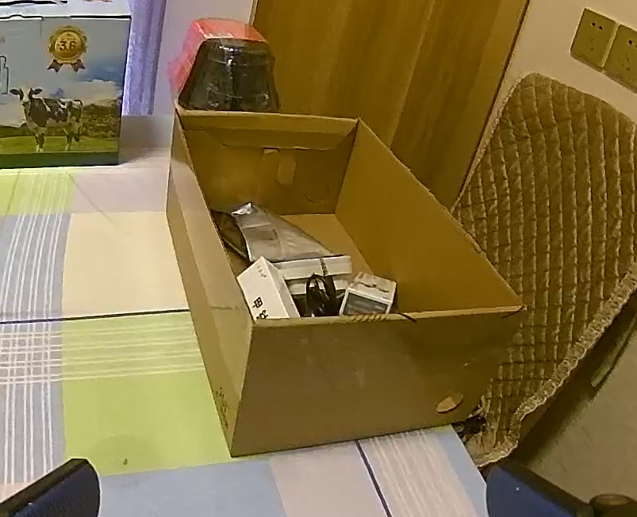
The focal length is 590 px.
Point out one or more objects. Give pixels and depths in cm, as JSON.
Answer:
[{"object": "milk carton", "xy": [21, 87], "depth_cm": 62.2}]

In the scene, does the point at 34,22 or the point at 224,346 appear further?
the point at 34,22

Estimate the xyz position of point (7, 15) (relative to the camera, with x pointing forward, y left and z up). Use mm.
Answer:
(571, 352, 290)

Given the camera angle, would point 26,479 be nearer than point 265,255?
Yes

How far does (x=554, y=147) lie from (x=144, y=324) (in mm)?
711

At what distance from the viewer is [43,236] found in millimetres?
581

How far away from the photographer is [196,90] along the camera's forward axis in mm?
690

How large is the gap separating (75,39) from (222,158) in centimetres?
23.2

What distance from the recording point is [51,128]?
0.668 meters

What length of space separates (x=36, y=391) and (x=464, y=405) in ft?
1.150

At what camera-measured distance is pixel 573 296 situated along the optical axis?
2.772ft

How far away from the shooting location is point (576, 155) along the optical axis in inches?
33.80

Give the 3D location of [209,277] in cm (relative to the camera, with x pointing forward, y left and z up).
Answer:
(44.2, 8.3, -1.3)

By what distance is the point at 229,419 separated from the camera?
0.411 metres

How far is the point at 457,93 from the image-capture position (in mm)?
1065

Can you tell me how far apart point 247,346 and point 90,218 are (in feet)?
1.175

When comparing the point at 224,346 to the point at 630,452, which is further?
the point at 630,452

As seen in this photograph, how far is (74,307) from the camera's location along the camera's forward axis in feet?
1.668
